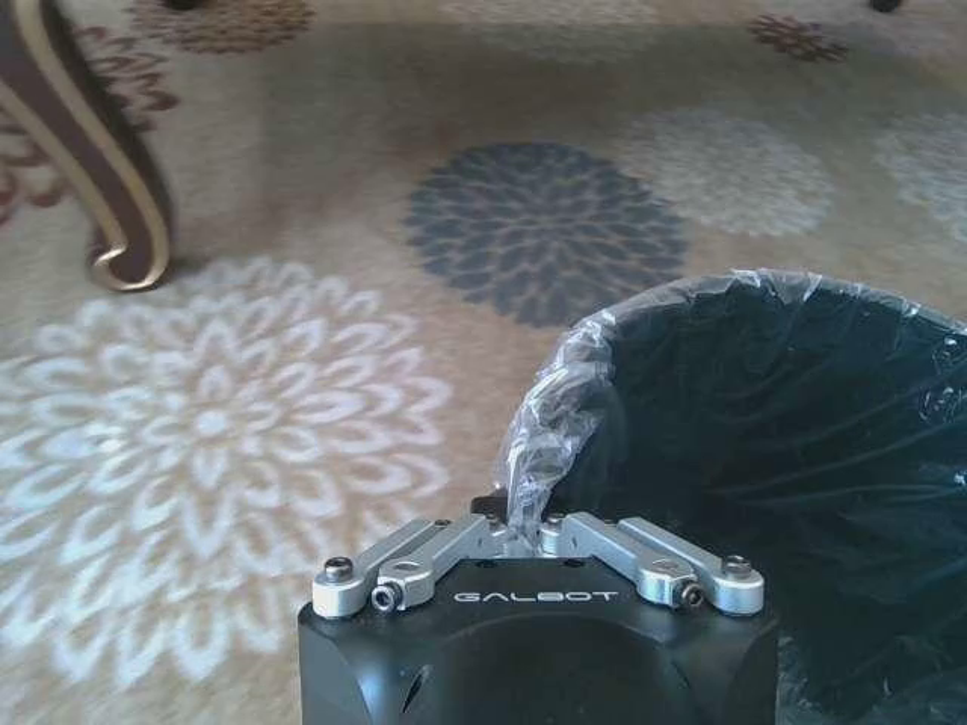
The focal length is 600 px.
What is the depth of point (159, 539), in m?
0.494
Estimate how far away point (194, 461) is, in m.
0.539
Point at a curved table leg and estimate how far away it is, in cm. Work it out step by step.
Position in the image: (106, 182)
Edges: (49, 159), (124, 117)
Size in pixels = sqrt((124 - 49)^2 + (159 - 117)^2) = 86 px
Actual size ≈ 7.3 cm
Depth = focal length * actual size / size in pixels = 600 * 7.3 / 86 = 50.9 cm
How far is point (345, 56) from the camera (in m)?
1.003
